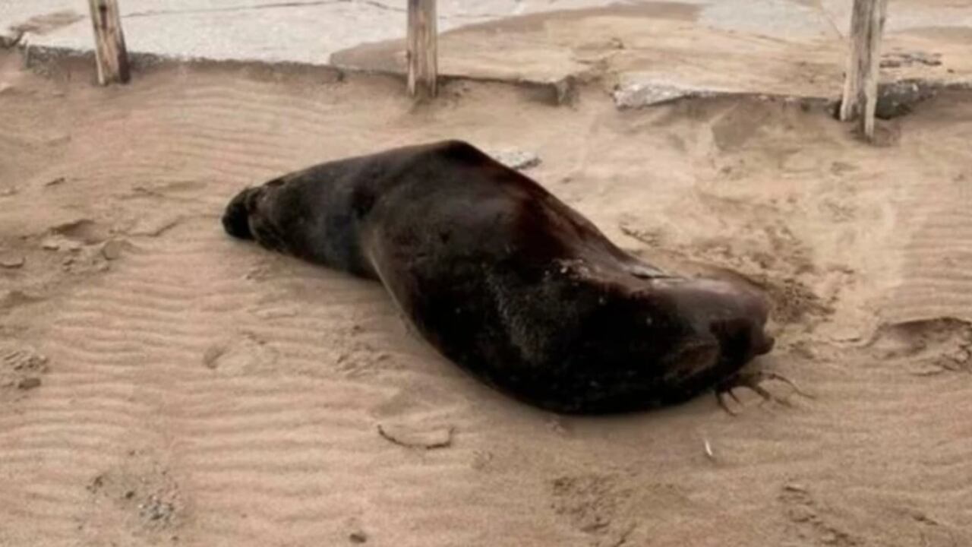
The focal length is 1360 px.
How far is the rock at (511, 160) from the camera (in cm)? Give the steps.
Edges: (491, 157), (539, 157)
Physical span: about 24.5 cm
Apparent span = 539 - 491 = 48 px
Depth = focal length * physical span / apparent span = 1360 * 24.5 / 48 = 694.2 cm
